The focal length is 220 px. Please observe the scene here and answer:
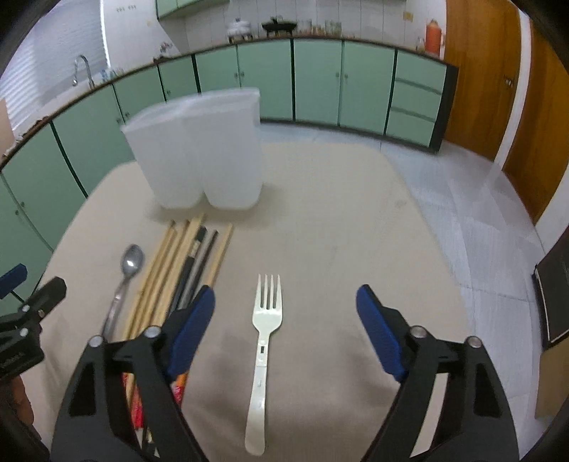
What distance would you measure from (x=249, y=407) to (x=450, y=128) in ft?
7.956

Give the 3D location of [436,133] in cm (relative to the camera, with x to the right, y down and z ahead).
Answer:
(111.4, -73.7, 120.6)

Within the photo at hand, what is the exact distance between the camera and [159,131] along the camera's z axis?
17.2 centimetres

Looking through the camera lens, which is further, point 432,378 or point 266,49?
point 266,49

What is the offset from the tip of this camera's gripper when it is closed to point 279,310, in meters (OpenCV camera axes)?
(-0.006, 0.024, 0.034)

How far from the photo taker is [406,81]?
3.423 ft

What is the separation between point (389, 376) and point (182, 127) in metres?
0.272

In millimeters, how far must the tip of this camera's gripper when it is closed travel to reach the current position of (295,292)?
47

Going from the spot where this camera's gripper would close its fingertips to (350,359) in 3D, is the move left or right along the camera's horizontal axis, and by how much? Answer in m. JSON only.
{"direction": "right", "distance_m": 0.046}

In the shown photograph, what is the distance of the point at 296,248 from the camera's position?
0.204 metres

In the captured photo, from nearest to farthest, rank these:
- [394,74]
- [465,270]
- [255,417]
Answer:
[255,417] < [465,270] < [394,74]

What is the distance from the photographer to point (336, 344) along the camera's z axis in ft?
0.469

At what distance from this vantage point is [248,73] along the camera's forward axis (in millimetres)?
1394

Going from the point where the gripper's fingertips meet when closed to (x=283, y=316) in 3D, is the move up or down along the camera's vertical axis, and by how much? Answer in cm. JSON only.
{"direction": "down", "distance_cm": 2.8}

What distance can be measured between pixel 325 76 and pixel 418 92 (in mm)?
670

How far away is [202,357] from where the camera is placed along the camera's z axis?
138 millimetres

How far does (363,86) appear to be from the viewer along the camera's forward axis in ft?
3.959

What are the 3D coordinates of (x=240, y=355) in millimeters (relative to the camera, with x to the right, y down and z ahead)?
(-33, 90, 140)

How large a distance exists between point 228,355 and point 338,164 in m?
0.275

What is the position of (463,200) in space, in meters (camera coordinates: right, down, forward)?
(1.100, -0.200, 1.006)

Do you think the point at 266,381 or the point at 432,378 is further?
the point at 266,381

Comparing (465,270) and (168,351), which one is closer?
(168,351)

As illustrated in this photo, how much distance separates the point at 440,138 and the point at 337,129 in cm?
82.8

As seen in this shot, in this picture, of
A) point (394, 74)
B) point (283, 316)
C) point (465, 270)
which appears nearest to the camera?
point (283, 316)

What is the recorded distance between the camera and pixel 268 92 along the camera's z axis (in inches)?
58.51

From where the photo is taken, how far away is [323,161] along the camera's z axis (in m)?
0.306

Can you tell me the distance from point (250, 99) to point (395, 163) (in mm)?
1358
